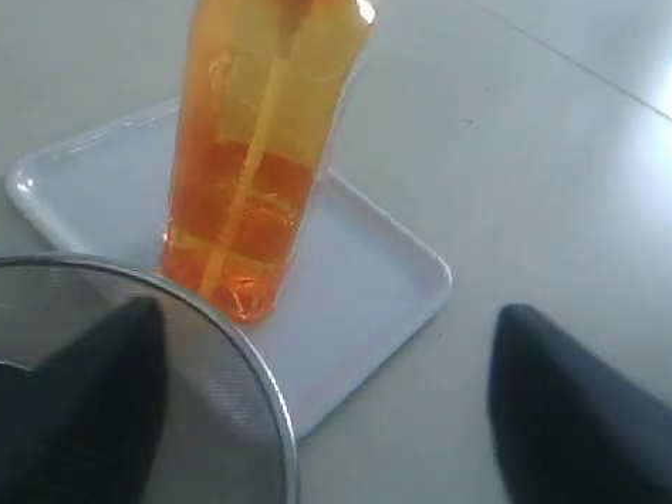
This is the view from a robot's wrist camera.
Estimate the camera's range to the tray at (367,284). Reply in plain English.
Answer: I'd say 0.476 meters.
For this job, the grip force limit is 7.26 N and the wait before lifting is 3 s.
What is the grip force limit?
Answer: 7.26 N
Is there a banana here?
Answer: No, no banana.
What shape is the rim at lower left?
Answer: The rim is rounded, like part of a circle.
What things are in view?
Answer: orange bottle, white tray, mesh bowl or strainer, dark gripper fingers
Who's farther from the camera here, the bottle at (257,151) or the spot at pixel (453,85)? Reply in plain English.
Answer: The spot at pixel (453,85) lies farther out.
